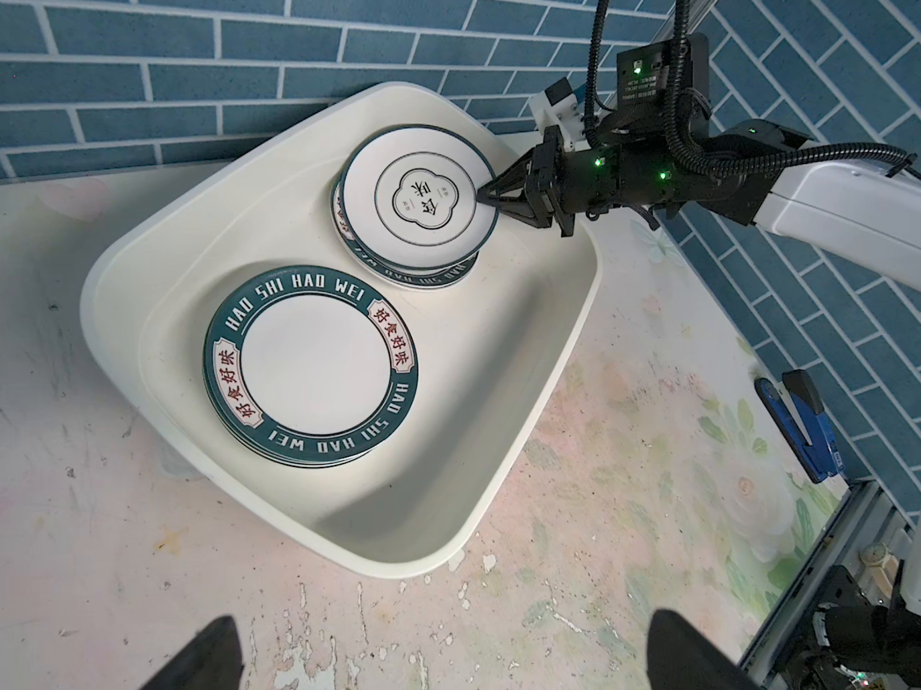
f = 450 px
end effector lateral offset to the plate at [309, 344] ... left by 5 in
lens-to-plate at [309, 344] distance ... 16 in
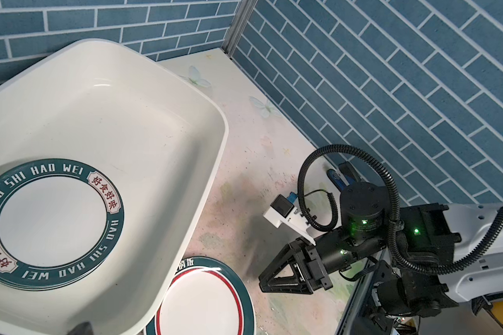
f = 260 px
end effector lateral offset to the plate at [201, 331] ... left by 1 in
lens-to-plate at [201, 331] distance ... 16 in
